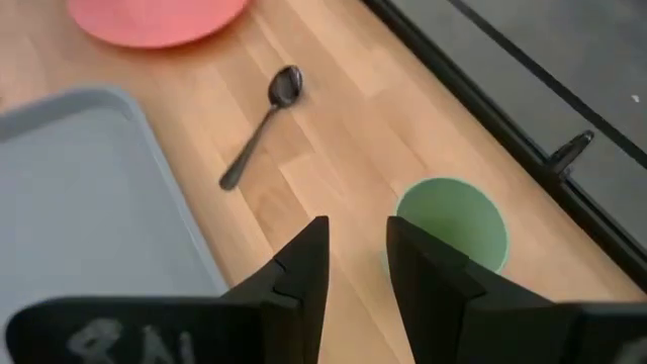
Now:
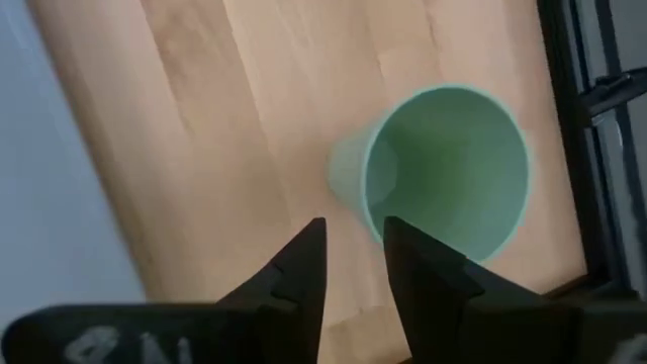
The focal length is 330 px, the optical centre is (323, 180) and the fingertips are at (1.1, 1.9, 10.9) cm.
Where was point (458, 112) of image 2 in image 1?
[444, 195]
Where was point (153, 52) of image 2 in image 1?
[254, 223]
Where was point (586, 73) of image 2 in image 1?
[539, 153]
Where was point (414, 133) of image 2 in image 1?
[420, 219]
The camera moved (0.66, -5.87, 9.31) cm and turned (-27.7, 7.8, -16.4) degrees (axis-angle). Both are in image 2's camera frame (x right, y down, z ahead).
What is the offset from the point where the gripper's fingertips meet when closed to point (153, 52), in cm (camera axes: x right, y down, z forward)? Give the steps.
Match in image 1: (254, 223)
Lens distortion: small
Corrected for the turn = (254, 223) rotated by (27.7, -7.8, 16.4) degrees = (212, 27)
Shift in x = 212 - 153 = 59 px
Pixels from centre = 212 - 323 = -111 px
Depth = (focal length · move right - pixels from centre · move ahead) / shift = (330 · 0.66 - (-111) · 9.31) / 59 = (217.8 - (-1033.41)) / 59 = 1251.21 / 59 = 21.2 cm
Right of the camera ≈ -11.0 cm
Down from the camera ≈ -8.4 cm
From the fingertips = (right, down, depth) - fingertips = (-11.0, -8.4, 21.2) - (1.1, 1.9, 10.9) = (-12.1, -10.3, 10.3) cm
Between the fingers? no
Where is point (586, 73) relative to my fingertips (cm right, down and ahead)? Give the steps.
Match in image 1: (539, 153)
Lens distortion: small
Corrected for the turn = (539, 153) rotated by (27.7, -7.8, 16.4) degrees = (522, 48)
Shift in x = 522 - 586 = -64 px
Pixels from centre = 522 - 323 = 199 px
Depth = (focal length · move right - pixels from centre · move ahead) / shift = (330 · 0.66 - 199 · 9.31) / (-64) = (217.8 - 1852.69) / (-64) = -1634.89 / (-64) = 25.5 cm
Right of the camera ≈ 20.7 cm
Down from the camera ≈ -8.4 cm
From the fingertips = (right, down, depth) - fingertips = (20.7, -8.4, 25.5) - (1.1, 1.9, 10.9) = (19.6, -10.3, 14.6) cm
Between the fingers? no
